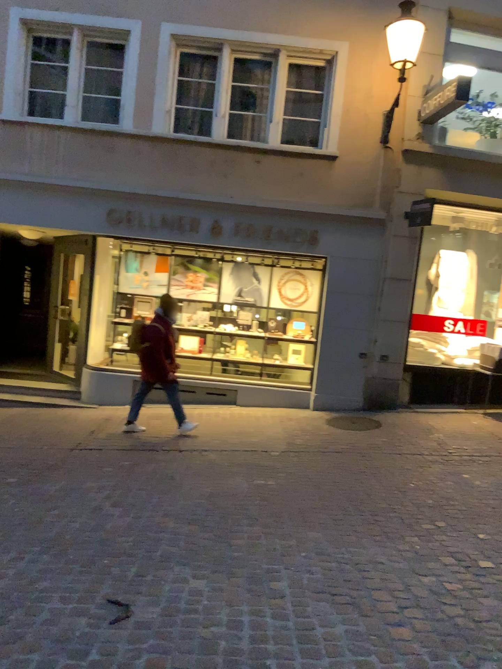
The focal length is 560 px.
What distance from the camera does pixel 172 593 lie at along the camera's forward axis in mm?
2791

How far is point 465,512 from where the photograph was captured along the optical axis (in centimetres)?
412

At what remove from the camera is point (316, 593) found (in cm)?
283

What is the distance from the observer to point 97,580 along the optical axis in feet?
9.56

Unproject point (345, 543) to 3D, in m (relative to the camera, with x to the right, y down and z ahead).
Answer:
(0.60, 1.36, 3.50)

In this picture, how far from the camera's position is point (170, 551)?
330cm

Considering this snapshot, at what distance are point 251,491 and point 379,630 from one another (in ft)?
6.91

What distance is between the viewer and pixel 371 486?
4.72 m

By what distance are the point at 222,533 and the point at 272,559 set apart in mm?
503

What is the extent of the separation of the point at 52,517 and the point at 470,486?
134 inches

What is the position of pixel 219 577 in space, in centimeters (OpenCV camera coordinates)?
(-16, 134, 297)

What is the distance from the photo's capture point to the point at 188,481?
4793 mm

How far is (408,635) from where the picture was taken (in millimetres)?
2484

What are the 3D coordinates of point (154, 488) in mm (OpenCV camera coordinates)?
(-777, 1312, 4516)

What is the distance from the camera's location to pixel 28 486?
179 inches
